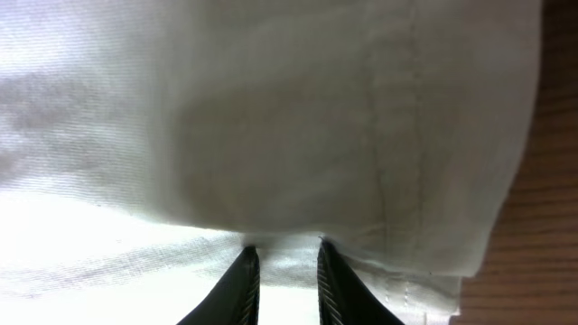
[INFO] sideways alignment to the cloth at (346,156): right: 15 mm
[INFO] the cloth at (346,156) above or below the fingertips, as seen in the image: above
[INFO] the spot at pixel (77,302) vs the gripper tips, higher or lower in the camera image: lower
